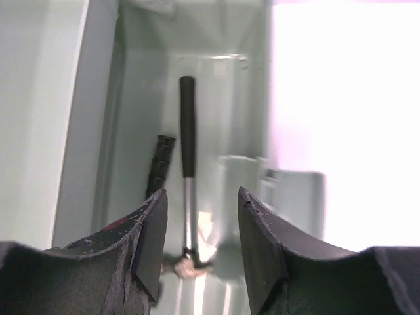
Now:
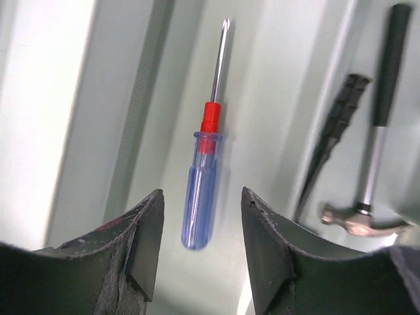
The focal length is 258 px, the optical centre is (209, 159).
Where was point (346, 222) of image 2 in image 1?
[175, 269]
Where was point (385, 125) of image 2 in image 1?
[193, 175]
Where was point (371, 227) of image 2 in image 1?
[195, 268]
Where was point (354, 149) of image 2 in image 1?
[174, 200]
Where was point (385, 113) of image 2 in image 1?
[190, 166]
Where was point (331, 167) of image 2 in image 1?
hidden
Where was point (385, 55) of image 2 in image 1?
[182, 118]
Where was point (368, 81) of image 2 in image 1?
[174, 139]
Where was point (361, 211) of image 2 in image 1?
[187, 255]
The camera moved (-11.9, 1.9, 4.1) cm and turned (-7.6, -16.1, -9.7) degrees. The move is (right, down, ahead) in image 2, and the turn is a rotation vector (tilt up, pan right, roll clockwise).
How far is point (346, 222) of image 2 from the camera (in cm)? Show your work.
Match in image 1: (175, 269)
Lens distortion: small
Corrected for the turn = (175, 269) rotated by (7.6, 16.1, 9.7) degrees = (233, 229)
Parallax in x = 233 − 346 = -113 px
Pixels from centre = 233 − 209 = 24 px
Depth = (focal length × move right − pixels from centre × move ahead) ÷ parallax = (258 × (-11.9) − 24 × 4.1) ÷ (-113) = (-3070.2 − 98.4) ÷ (-113) = -3168.6 ÷ (-113) = 28.0 cm
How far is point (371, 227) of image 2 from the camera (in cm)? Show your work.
Match in image 1: (195, 268)
Lens distortion: small
Corrected for the turn = (195, 268) rotated by (7.6, 16.1, 9.7) degrees = (252, 233)
Parallax in x = 252 − 371 = -119 px
Pixels from centre = 252 − 209 = 43 px
Depth = (focal length × move right − pixels from centre × move ahead) ÷ parallax = (258 × (-11.9) − 43 × 4.1) ÷ (-119) = (-3070.2 − 176.3) ÷ (-119) = -3246.5 ÷ (-119) = 27.3 cm
